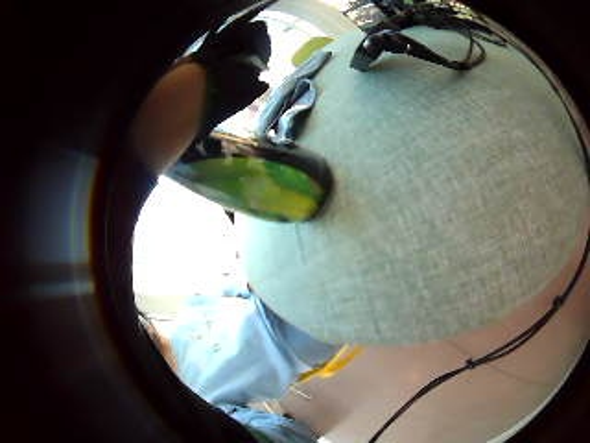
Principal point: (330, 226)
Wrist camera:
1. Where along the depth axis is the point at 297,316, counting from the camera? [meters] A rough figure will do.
0.12
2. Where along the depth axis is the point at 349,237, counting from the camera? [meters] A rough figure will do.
0.09
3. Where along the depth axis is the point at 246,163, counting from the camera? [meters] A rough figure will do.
0.07
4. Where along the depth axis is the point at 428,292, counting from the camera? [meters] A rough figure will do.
0.05
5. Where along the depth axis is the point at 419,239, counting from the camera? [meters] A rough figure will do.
0.06
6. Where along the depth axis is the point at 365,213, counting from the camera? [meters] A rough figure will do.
0.08
